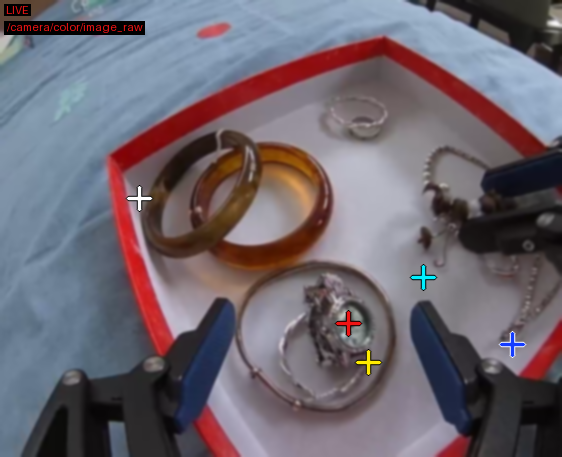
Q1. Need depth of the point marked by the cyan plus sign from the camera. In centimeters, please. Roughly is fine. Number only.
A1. 13

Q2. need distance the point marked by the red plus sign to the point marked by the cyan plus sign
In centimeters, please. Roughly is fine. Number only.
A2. 5

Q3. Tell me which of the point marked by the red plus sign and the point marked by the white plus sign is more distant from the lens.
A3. point marked by the white plus sign

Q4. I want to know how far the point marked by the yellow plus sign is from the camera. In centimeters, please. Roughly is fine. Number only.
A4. 11

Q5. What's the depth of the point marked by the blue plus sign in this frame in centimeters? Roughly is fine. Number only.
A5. 10

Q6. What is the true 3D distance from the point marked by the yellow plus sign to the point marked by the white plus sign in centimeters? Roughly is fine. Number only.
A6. 15

